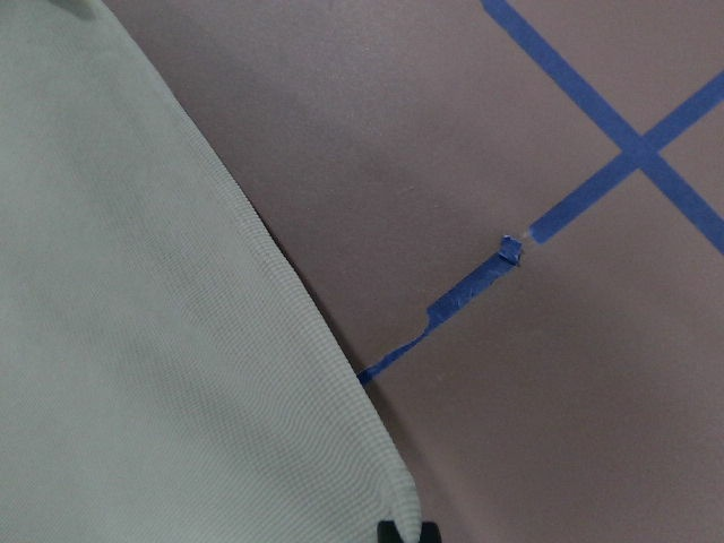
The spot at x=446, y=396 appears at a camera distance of 243 mm.
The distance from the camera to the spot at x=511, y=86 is 251 mm.
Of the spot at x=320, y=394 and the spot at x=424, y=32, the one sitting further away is the spot at x=424, y=32.
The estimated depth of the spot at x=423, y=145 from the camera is 258 mm.
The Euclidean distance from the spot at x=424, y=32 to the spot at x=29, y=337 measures 254 mm.
